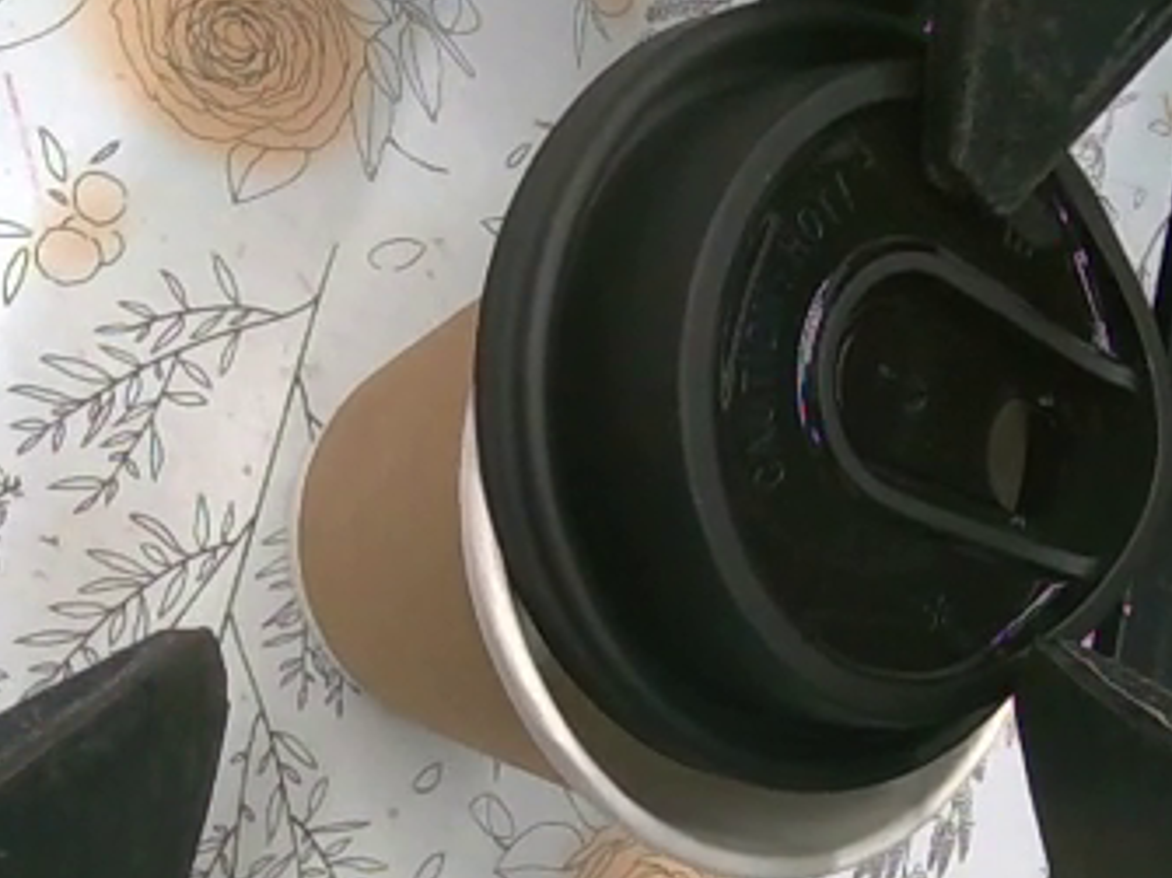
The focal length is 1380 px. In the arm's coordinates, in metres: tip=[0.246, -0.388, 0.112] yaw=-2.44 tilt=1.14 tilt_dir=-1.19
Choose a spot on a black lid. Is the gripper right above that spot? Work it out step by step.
Black lid: at (820, 421)
Spot straight below the gripper: (621, 668)
Gap right in the picture ≈ 0.005 m
Gap up in the picture ≈ 0.023 m
Picture right, in the arm's axes = (cos(yaw), sin(yaw)) = (cos(-2.44), sin(-2.44)) = (-0.764, -0.645)
Picture up, in the arm's axes = (-sin(yaw), cos(yaw)) = (0.645, -0.764)
Move = gap right · picture right + gap up · picture up = 0.005 · (-0.764, -0.645) + 0.023 · (0.645, -0.764) = (0.011, -0.021) m
Target = tip + move = (0.246, -0.388) + (0.011, -0.021) = (0.257, -0.409) m
Length of the move = √(0.011² + (-0.021)²) = 0.024 m
Lined up (within 0.02 m)? 0.024 ≥ 0.02, so no
